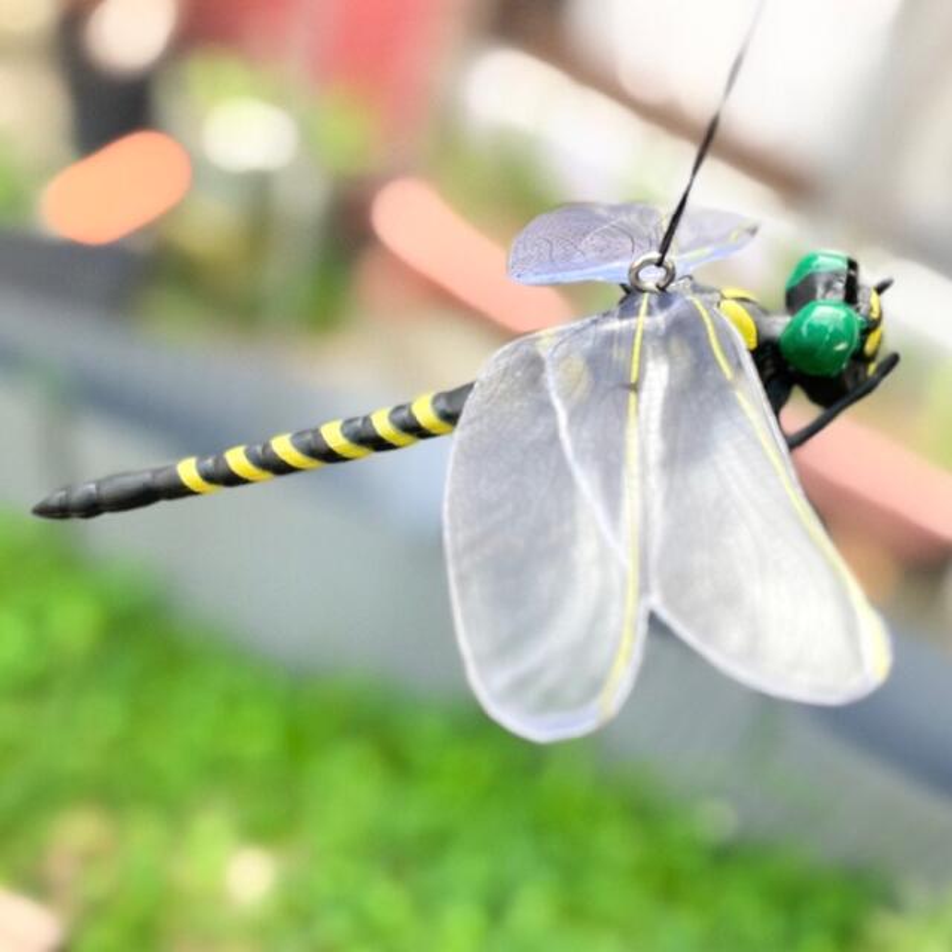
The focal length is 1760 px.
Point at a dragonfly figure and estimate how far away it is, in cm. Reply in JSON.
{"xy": [624, 478], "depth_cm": 23.4}
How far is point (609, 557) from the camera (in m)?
0.230
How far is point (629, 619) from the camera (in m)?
0.223
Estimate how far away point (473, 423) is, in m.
0.238
